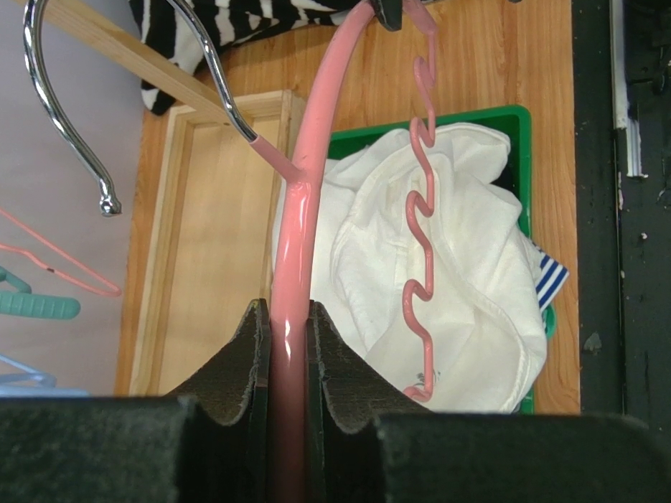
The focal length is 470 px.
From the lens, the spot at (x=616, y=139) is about 21.2 in away.
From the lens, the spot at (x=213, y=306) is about 28.1 in away.
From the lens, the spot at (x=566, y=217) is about 21.3 in away.
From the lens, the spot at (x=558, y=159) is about 21.8 in away.
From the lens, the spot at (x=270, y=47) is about 29.6 in away.
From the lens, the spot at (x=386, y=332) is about 14.9 in away.
